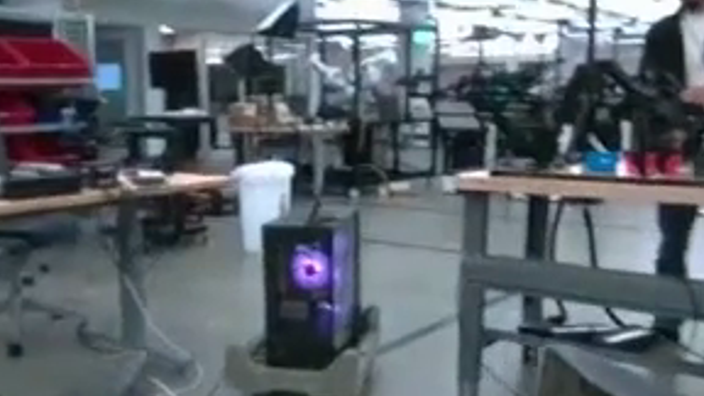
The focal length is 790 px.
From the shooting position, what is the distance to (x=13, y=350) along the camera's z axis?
10.685 ft

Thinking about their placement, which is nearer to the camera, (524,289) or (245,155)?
(524,289)

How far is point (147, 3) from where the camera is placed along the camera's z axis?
5479 millimetres

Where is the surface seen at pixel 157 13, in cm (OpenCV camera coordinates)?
(-137.2, -128.7, 549.9)

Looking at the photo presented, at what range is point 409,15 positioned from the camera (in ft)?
18.13

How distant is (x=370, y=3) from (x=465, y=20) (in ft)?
2.18

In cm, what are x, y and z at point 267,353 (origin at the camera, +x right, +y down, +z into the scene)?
(-34.6, 62.6, 314.2)

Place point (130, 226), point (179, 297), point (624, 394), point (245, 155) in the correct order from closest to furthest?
1. point (624, 394)
2. point (130, 226)
3. point (179, 297)
4. point (245, 155)

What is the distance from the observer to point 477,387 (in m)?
2.89

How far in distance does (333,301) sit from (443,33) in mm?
2930

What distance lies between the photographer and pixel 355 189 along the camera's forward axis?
5103mm

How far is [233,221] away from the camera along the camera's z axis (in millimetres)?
5645

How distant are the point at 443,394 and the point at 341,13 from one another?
338.3 cm

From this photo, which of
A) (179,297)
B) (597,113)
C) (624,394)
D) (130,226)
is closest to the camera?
(624,394)

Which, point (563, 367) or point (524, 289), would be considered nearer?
point (563, 367)

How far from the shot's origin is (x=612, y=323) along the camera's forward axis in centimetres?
316.3

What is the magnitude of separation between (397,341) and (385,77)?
2.33 metres

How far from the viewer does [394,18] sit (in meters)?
5.47

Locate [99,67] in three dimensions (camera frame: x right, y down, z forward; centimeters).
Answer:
(-171.0, -87.8, 522.5)

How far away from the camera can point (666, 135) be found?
221.5 cm

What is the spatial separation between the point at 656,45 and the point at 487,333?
1.16 m

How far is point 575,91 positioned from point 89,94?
3.28 m

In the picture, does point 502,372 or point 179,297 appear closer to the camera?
point 502,372
